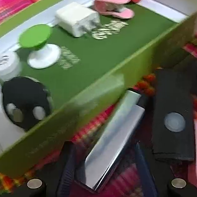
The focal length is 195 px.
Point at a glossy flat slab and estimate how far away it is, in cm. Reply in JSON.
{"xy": [112, 143], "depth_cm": 12.0}
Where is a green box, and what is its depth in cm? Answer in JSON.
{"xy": [72, 102], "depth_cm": 11.1}
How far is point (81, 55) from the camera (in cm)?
18.0
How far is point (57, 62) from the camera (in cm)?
17.9
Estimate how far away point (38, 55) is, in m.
0.176
